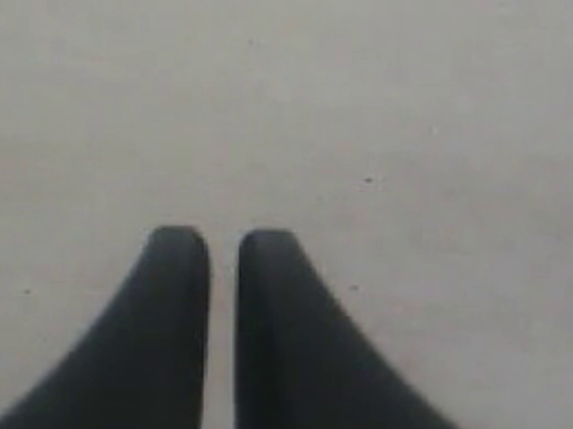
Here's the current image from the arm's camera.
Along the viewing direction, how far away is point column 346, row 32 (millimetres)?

542 mm

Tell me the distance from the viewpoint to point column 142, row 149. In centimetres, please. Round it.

44 cm

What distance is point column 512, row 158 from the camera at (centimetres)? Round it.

49 cm

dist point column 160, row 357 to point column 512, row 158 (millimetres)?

418 mm

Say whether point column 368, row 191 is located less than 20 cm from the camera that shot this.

No

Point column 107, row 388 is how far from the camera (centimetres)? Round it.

8 cm

